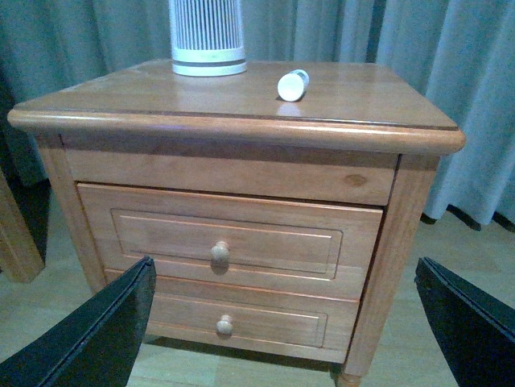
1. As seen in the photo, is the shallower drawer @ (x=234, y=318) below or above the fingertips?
below
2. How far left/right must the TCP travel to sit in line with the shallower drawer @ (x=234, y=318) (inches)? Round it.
left 2 inches
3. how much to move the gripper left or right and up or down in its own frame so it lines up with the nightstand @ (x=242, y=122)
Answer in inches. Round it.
left 1 inch, down 1 inch
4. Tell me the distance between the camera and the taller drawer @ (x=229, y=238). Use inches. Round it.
16 inches
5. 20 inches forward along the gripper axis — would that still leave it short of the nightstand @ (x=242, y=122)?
no
